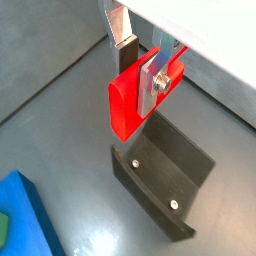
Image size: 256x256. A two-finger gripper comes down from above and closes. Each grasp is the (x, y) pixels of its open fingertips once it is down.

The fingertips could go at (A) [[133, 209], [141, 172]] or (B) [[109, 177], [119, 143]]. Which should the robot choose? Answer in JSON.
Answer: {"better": "A", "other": "off_balance"}

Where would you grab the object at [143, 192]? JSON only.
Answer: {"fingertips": [[137, 209], [150, 188]]}

